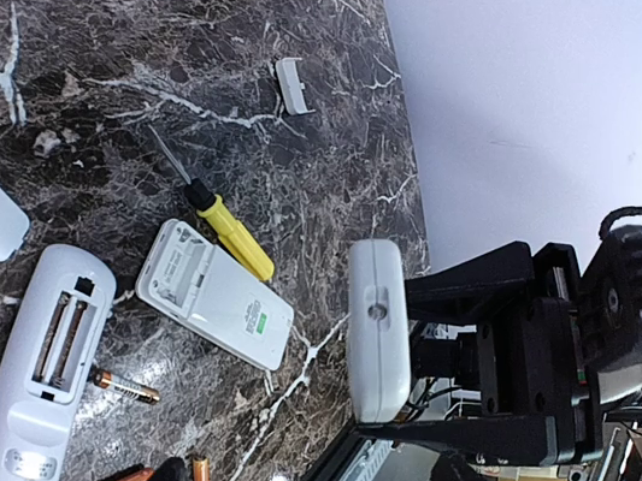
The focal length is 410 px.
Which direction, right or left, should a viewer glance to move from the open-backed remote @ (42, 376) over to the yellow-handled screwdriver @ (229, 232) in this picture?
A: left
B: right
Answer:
B
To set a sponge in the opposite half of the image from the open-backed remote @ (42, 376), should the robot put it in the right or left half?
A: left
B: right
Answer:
B
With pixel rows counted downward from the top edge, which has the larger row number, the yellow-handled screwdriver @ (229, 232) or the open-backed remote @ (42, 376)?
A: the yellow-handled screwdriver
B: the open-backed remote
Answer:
B
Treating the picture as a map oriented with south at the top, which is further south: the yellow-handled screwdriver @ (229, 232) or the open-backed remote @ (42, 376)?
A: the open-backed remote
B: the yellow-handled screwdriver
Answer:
B
